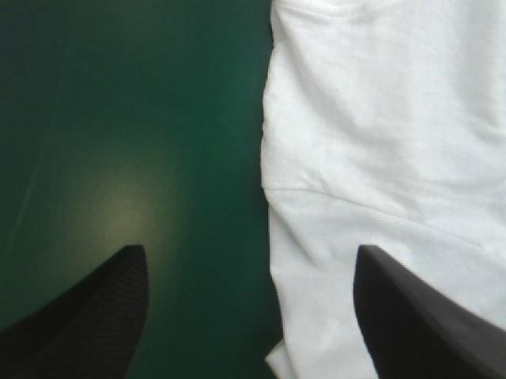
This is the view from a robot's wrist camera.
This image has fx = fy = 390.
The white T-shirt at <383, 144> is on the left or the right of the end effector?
Right.
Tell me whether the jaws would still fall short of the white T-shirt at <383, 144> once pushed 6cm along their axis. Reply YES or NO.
YES.
